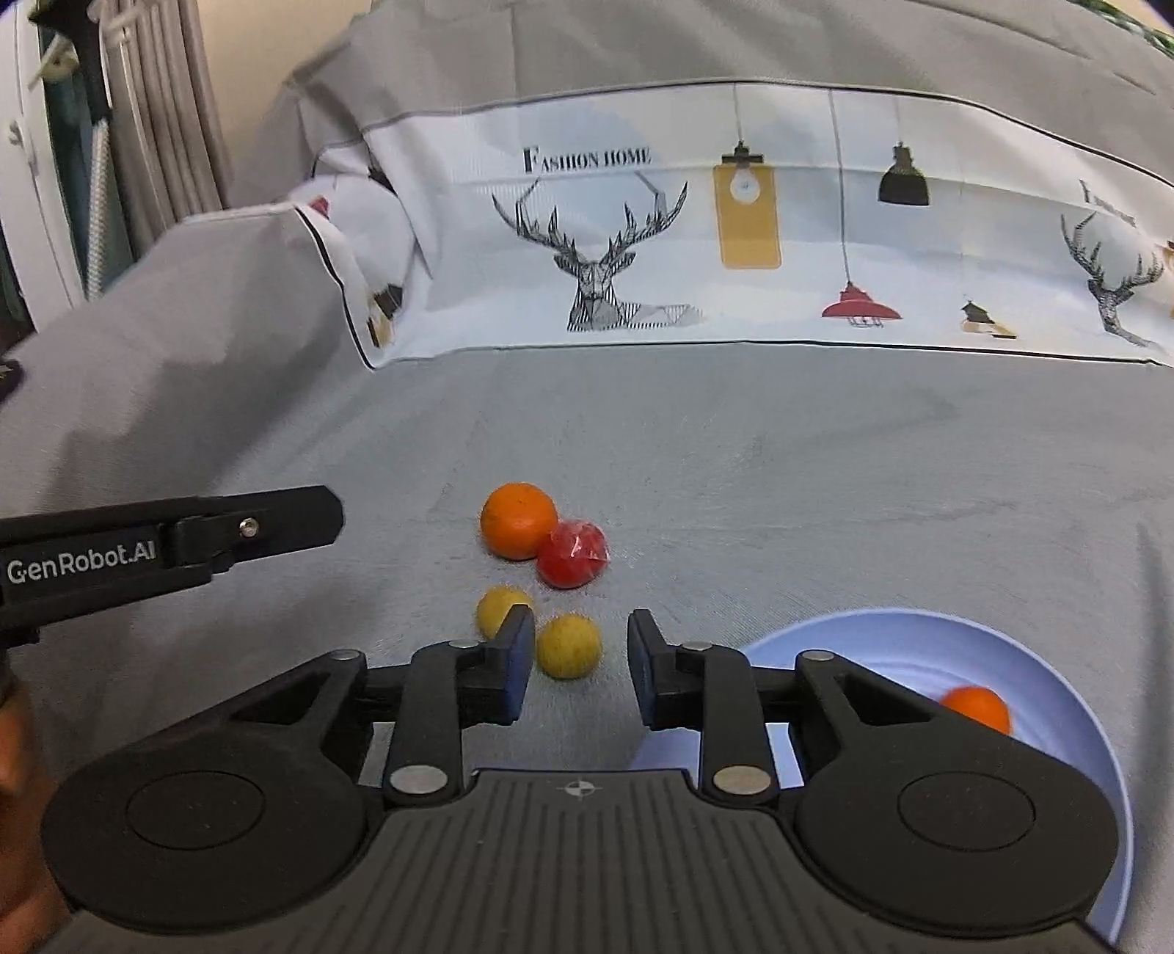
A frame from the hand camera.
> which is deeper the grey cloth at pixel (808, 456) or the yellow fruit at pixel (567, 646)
The grey cloth
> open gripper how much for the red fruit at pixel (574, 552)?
2.8cm
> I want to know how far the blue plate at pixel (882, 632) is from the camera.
19.0cm
